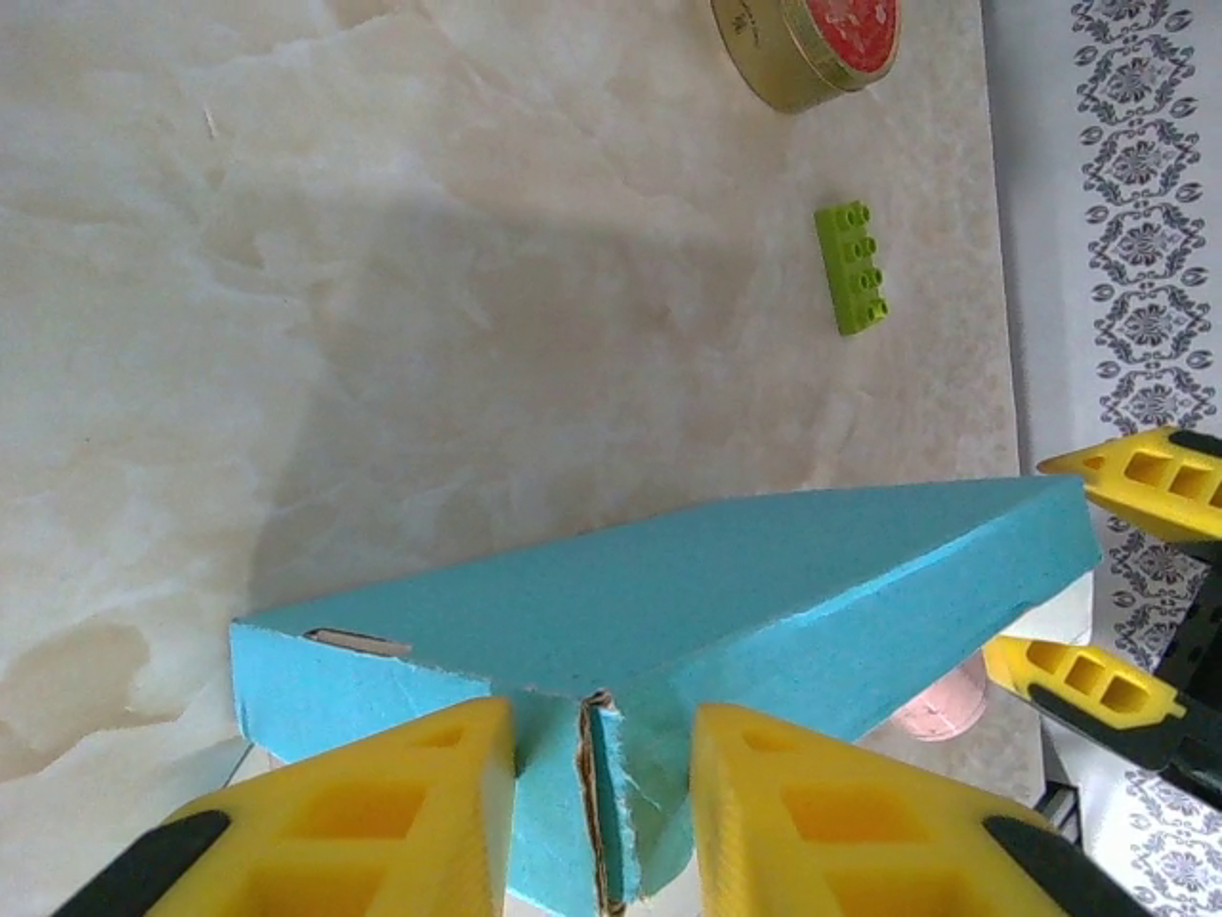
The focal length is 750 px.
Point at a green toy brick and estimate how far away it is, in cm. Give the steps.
Pixel: (842, 228)
Opposite edges: (839, 206), (866, 328)
Span in pixels = √((866 − 839)² + (328 − 206)²) = 125 px
Physical span ≈ 6.1 cm
Distance from the camera = focal length × physical span ÷ span in pixels = 750 × 6.1 ÷ 125 = 36.6 cm
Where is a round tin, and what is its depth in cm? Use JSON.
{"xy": [804, 52], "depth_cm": 31.2}
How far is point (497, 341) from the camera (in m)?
0.24
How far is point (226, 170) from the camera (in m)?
0.18
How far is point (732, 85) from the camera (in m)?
0.33
